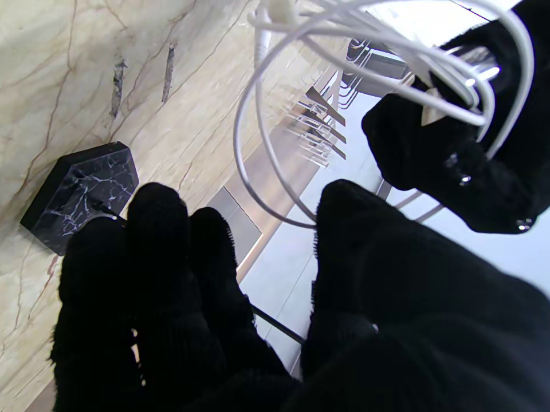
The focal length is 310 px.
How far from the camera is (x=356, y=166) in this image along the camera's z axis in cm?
83.6

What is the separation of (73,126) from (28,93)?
0.039 meters

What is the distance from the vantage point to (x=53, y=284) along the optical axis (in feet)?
0.857

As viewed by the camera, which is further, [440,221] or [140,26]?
[440,221]

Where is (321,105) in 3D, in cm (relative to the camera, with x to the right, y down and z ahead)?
(13.8, -31.0, 97.6)

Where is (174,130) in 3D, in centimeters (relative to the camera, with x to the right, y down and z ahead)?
(-10.1, -7.6, 30.4)

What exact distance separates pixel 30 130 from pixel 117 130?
70 millimetres

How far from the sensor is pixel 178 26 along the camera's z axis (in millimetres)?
222

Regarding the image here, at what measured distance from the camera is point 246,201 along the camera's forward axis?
639 millimetres

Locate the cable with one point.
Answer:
[367, 68]

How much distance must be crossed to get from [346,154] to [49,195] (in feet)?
2.485

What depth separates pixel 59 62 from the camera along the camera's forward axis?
0.154 meters

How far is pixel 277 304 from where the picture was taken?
1.852 feet

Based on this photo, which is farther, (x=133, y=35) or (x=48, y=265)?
(x=48, y=265)

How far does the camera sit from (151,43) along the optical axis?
20.8cm

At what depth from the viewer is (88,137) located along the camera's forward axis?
0.203 metres

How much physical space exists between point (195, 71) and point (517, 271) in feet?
2.859
